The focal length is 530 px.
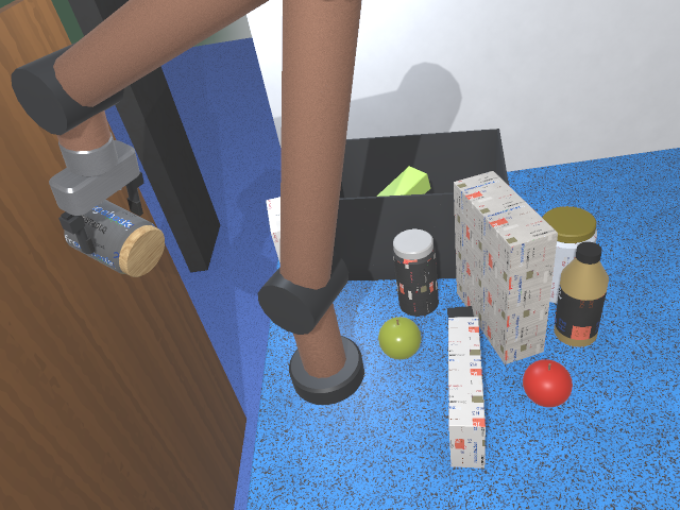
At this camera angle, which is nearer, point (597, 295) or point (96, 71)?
point (96, 71)

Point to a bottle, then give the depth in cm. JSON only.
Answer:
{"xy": [581, 296], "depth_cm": 68.3}

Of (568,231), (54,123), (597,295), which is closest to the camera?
(54,123)

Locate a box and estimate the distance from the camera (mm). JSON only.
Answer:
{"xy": [504, 265], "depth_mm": 641}

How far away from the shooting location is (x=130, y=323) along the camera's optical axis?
1.036 metres

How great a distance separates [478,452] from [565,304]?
9.42 inches

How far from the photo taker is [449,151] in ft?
3.140

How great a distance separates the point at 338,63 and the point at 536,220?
1.110ft

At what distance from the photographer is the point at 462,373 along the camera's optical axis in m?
0.633

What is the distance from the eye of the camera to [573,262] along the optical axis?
687 mm

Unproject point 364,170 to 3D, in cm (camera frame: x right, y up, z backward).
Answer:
(4.9, 16.1, -101.0)

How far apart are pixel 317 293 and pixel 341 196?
437 mm

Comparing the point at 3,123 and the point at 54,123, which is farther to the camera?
the point at 3,123

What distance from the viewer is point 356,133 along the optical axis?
124.4cm

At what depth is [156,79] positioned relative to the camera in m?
2.026

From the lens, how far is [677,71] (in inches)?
45.51

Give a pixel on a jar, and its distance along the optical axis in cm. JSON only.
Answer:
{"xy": [121, 239], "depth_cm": 77.8}

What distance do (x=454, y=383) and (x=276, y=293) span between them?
9.24 inches

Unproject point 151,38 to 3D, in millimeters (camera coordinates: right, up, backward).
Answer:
(-170, 196, -488)

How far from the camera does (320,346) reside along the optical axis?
0.692 m
